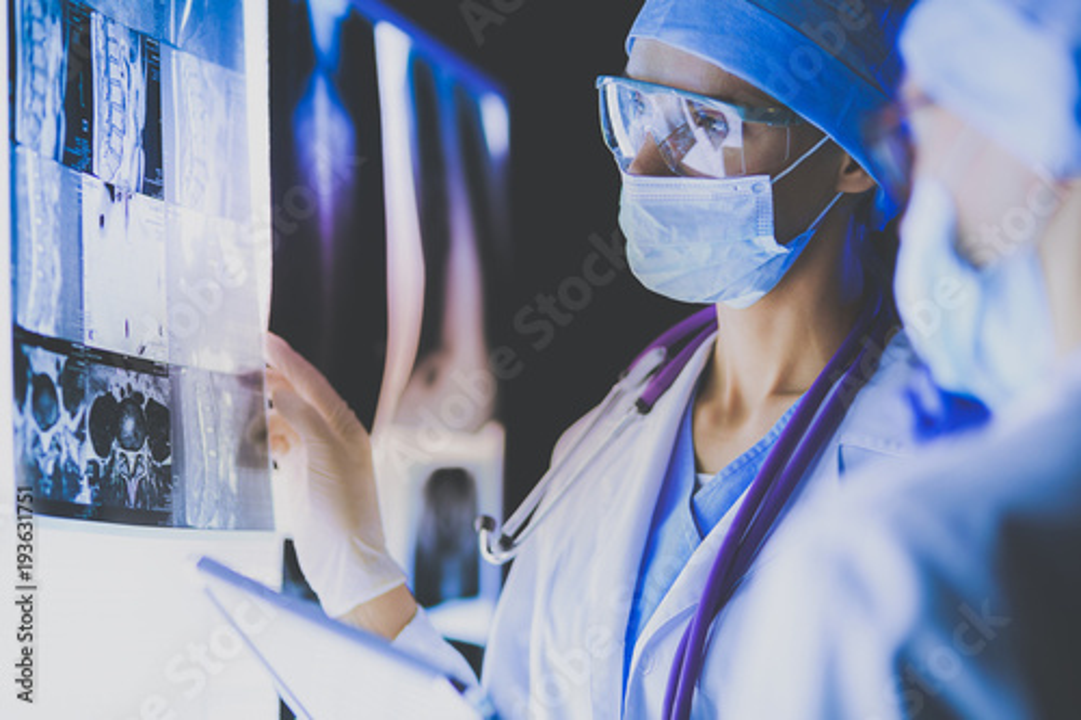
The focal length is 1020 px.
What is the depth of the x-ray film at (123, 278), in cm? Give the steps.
Edge pixels: (121, 191), (125, 355)
Physical size: about 16.2 cm
Size in the image = sqrt((125 - 121)^2 + (355 - 191)^2) = 164 px
Depth = focal length * physical size / size in the image = 1020 * 16.2 / 164 = 100.8 cm
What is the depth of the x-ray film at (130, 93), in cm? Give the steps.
Edge pixels: (124, 26), (127, 191)
Physical size: about 16.3 cm
Size in the image = sqrt((127 - 124)^2 + (191 - 26)^2) = 165 px
Depth = focal length * physical size / size in the image = 1020 * 16.3 / 165 = 100.8 cm
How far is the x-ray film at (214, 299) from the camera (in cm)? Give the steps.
Edge pixels: (213, 216), (213, 371)
Physical size: about 16.7 cm
Size in the image = 371 - 216 = 155 px
Depth = focal length * physical size / size in the image = 1020 * 16.7 / 155 = 109.9 cm
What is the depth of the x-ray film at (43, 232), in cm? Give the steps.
Edge pixels: (45, 158), (47, 336)
Physical size: about 16.5 cm
Size in the image = sqrt((47 - 45)^2 + (336 - 158)^2) = 178 px
Depth = focal length * physical size / size in the image = 1020 * 16.5 / 178 = 94.6 cm
